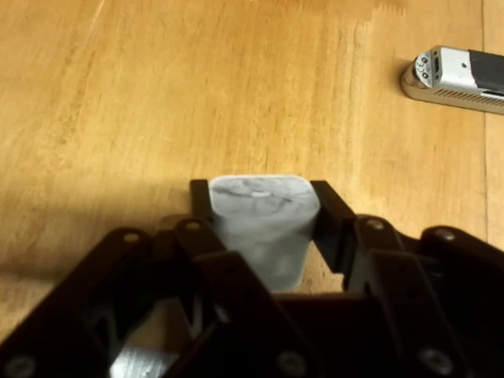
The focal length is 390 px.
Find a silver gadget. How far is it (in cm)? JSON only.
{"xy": [470, 79], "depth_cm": 20.7}
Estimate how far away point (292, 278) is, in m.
0.16
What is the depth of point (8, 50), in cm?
19.5
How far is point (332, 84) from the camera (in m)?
0.22
